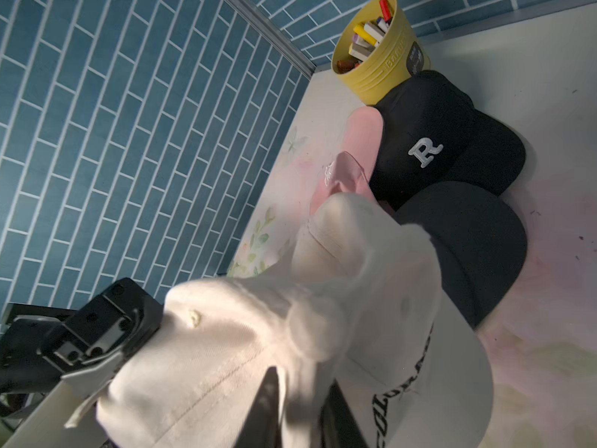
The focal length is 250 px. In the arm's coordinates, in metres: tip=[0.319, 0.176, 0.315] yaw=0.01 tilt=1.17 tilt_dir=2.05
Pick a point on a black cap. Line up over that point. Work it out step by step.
Black cap: pixel (443, 142)
Going straight down, the gripper lands at: (494, 380)
Gap right in the image ≈ 0.039 m, after correcting for the viewing angle (in raw pixels, the point is left of the landing spot)
Gap up in the image ≈ 0.262 m
Image right, in the arm's axes = (cos(yaw), sin(yaw)) = (cos(0.01), sin(0.01)) = (1.000, 0.010)
Image up, in the arm's axes = (-sin(yaw), cos(yaw)) = (-0.010, 1.000)
Move = gap right * image right + gap up * image up = 0.039 * (1.000, 0.010) + 0.262 * (-0.010, 1.000) = (0.036, 0.262) m
Goal = tip + move = (0.319, 0.176) + (0.036, 0.262) = (0.355, 0.438) m
Length of the move = sqrt(0.036^2 + 0.262^2) = 0.264 m
Lined up to begin with (within 0.02 m)? 0.264 >= 0.02, so no
